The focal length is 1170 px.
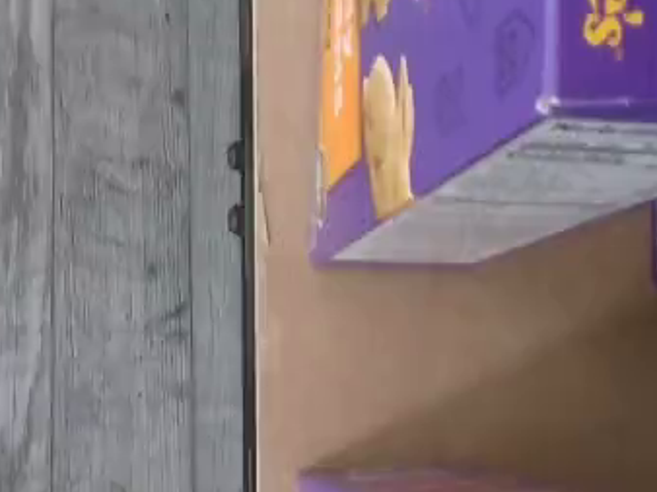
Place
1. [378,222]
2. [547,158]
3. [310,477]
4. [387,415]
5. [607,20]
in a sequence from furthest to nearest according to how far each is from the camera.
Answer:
[387,415] > [310,477] > [378,222] > [547,158] > [607,20]

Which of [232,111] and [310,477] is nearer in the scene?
[310,477]

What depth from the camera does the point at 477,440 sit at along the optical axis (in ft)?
1.13

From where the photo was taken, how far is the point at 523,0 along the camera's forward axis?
6.22 inches

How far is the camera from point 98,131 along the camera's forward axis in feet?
1.33

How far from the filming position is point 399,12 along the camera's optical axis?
226 mm

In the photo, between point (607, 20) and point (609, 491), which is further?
point (609, 491)

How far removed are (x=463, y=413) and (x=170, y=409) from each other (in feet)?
0.36

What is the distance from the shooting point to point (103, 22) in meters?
0.41

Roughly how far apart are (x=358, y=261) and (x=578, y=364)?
0.256ft

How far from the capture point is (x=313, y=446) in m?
0.34

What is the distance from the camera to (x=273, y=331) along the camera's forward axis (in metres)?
0.34

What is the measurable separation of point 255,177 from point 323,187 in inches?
1.52

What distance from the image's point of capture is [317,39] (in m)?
0.35

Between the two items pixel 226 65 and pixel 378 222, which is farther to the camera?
pixel 226 65

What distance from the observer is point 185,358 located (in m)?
0.40

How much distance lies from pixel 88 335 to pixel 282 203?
9.6 centimetres

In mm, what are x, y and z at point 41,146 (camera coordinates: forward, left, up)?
(402, 99, 34)

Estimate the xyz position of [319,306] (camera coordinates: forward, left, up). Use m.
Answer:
(0.344, 0.003, -0.018)

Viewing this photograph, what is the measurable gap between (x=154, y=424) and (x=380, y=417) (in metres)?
0.09

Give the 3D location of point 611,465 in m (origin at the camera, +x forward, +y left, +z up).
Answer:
(0.349, -0.084, -0.065)

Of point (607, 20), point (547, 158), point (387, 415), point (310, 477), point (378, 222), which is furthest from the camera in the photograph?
point (387, 415)

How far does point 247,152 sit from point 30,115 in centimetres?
9.5
